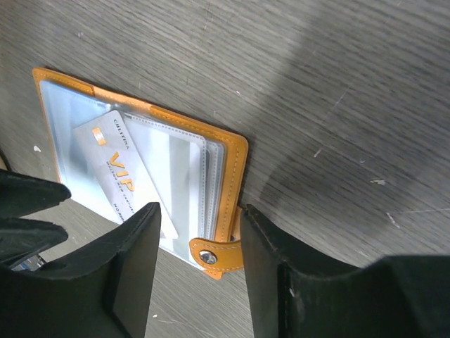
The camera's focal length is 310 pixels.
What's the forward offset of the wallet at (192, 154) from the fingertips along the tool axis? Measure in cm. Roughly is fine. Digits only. 2
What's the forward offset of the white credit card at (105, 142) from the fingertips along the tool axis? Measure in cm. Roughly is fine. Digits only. 5
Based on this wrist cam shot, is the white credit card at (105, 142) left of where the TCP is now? yep
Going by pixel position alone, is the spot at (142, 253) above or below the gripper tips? below
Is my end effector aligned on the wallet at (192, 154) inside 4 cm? yep
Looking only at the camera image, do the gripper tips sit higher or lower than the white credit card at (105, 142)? lower
